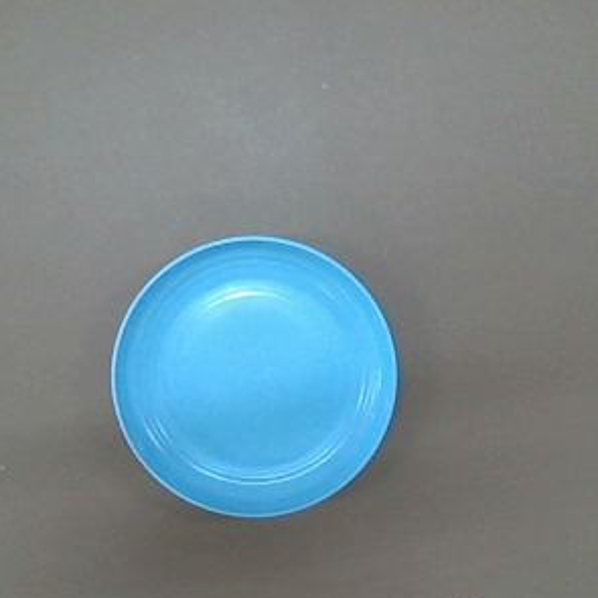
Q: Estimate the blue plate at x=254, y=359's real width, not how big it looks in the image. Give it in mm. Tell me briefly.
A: It measures about 197mm.
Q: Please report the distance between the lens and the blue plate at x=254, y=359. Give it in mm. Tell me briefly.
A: About 560mm from the camera.
